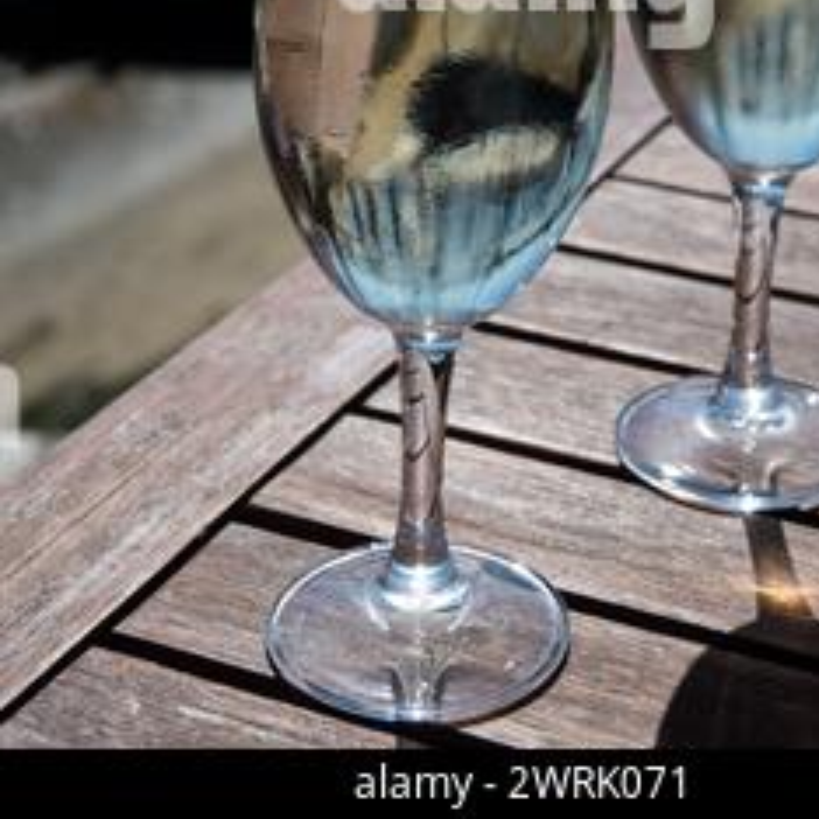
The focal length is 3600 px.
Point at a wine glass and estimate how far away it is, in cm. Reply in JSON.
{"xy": [432, 225], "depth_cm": 68.4}
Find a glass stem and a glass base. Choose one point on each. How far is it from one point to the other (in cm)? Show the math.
Glass stem: at (421, 477), depth ~ 73.4 cm
Glass base: at (418, 638), depth ~ 74.0 cm
Difference across the image ~ 3.4 cm
Depth difference = 74.0 - 73.4 = 0.6 cm
Total distance = sqrt(difference across the image**2 + depth difference**2) = sqrt(3.4**2 + 0.6**2) = 3.5 cm
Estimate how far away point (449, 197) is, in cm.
68.1
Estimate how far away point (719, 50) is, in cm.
76.3
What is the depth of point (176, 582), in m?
0.759
